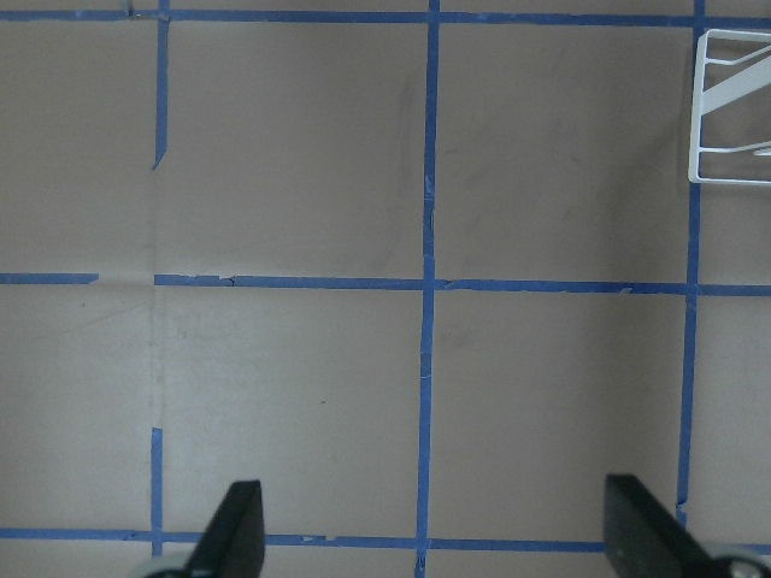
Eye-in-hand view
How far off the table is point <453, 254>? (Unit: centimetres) 0.0 cm
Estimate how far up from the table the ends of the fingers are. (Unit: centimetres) 35.0 cm
